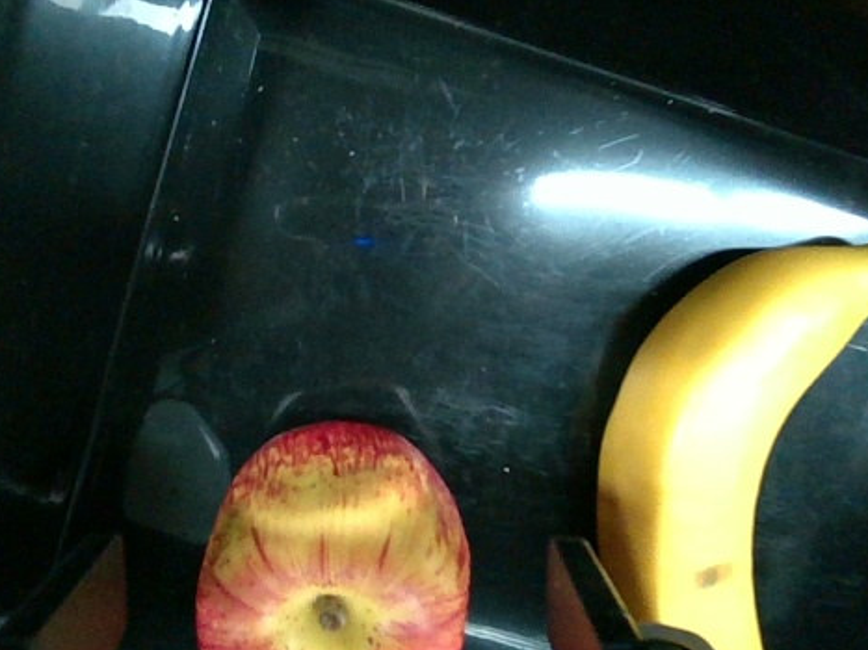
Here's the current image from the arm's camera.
### Describe the move, relative to the hand, that would put the fingertips at the banana seen at (712, 446). (Unit: centimeters) Positive means right and down and forward.
+9.7, -2.3, +2.5

### Estimate the distance from the camera to the red-and-yellow apple seen at (333, 580). (Unit: centimeters)
15.8

